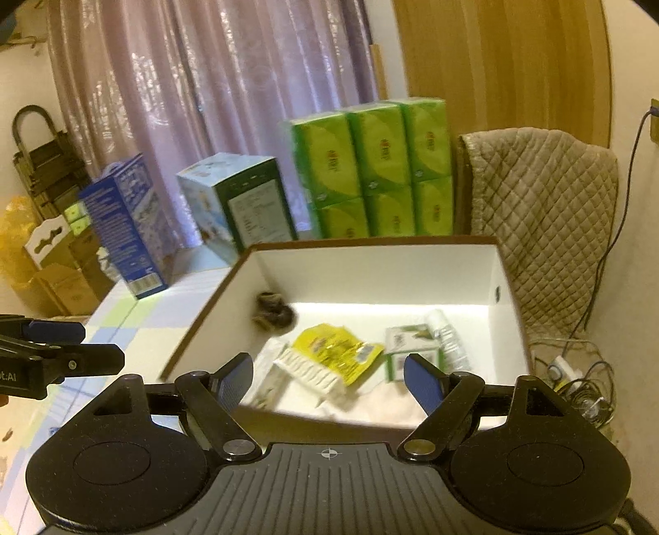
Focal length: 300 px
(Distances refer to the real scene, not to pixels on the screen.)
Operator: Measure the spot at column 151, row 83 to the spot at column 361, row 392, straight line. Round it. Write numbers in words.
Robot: one hundred sixty-eight centimetres
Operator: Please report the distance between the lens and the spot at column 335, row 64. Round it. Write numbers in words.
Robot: one hundred seven centimetres
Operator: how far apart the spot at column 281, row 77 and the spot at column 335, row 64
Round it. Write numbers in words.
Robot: twenty-seven centimetres
